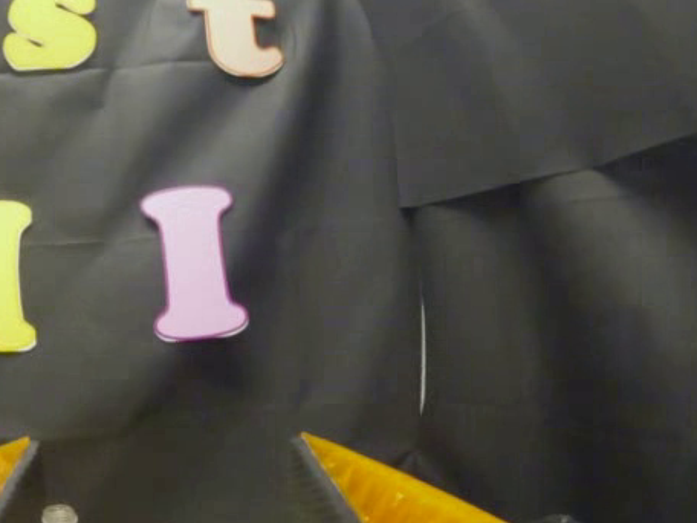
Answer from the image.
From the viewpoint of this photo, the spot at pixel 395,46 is 1.054 m away.
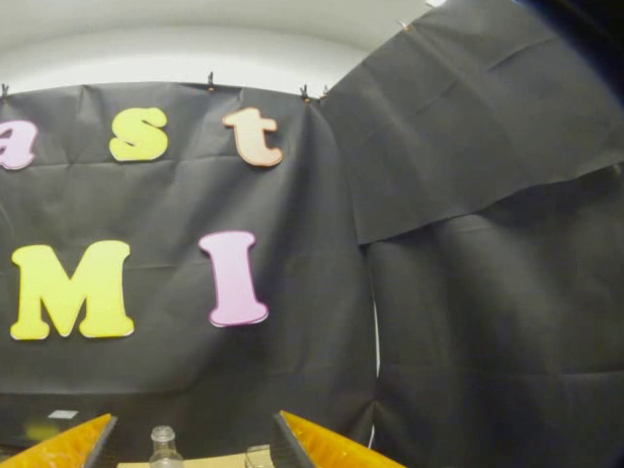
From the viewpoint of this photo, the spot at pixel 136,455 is 0.578 m away.
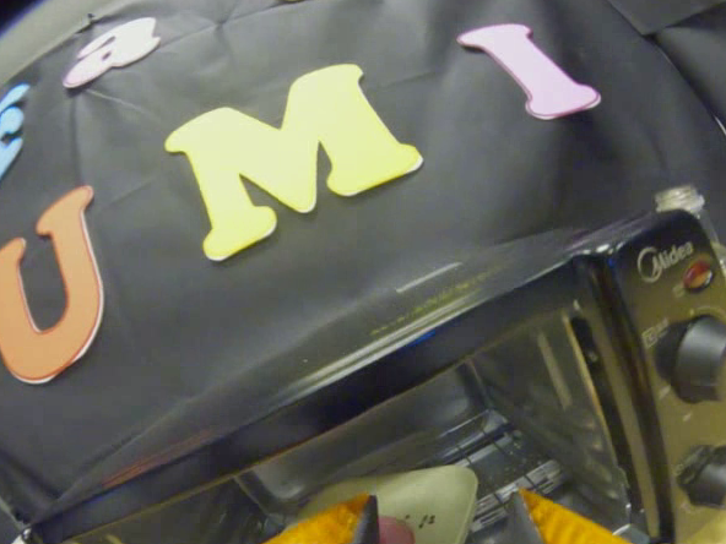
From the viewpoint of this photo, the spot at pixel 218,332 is 0.539 m away.
